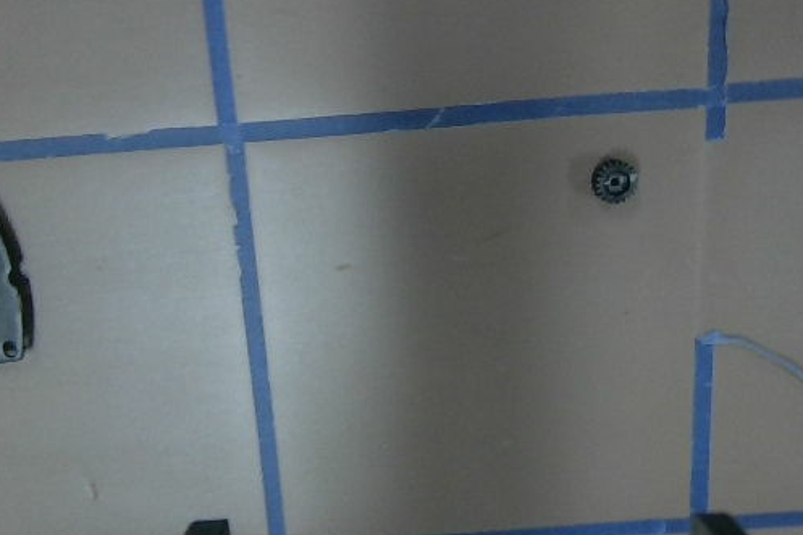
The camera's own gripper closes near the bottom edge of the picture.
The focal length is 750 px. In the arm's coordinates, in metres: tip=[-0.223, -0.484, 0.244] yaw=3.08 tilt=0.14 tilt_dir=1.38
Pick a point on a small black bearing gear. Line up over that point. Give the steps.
Small black bearing gear: pixel (613, 180)
Spot straight below the gripper: (428, 261)
Offset right in the picture ≈ 0.092 m
Offset up in the picture ≈ 0.042 m
Picture right, in the arm's axes = (cos(yaw), sin(yaw)) = (cos(3.08), sin(3.08)) = (-0.998, 0.062)
Picture up, in the arm's axes = (-sin(yaw), cos(yaw)) = (-0.062, -0.998)
Move = offset right × picture right + offset up × picture up = 0.092 × (-0.998, 0.062) + 0.042 × (-0.062, -0.998) = (-0.094, -0.036) m
Target = tip + move = (-0.223, -0.484) + (-0.094, -0.036) = (-0.317, -0.520) m
Length of the move = √((-0.094)² + (-0.036)²) = 0.101 m
Lined up to begin with (within 0.02 m)? 0.101 ≥ 0.02, so no
